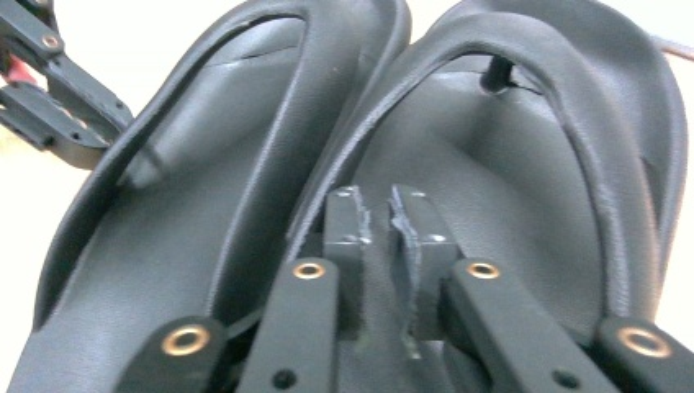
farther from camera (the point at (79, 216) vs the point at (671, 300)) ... the point at (79, 216)
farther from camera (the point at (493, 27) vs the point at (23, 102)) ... the point at (23, 102)
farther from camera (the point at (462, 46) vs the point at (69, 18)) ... the point at (69, 18)
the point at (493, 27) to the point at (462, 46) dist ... 0.5 in
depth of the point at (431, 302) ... 3.1 in
